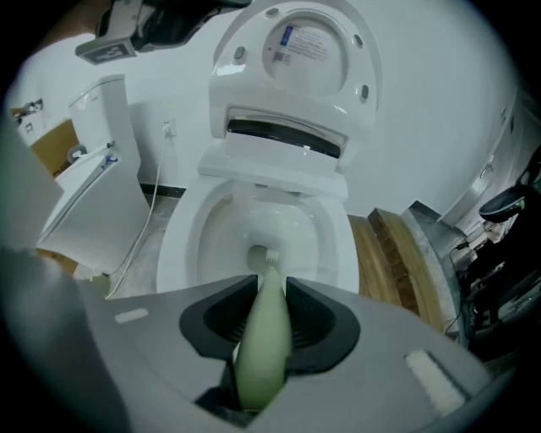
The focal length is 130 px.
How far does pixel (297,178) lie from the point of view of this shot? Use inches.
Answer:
12.0 inches.
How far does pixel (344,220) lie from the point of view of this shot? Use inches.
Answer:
11.3 inches.
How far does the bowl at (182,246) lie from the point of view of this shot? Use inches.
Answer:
7.0 inches.
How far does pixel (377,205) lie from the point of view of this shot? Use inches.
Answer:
28.9 inches.
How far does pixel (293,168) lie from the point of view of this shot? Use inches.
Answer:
12.0 inches.
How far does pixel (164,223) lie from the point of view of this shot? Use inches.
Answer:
22.5 inches.
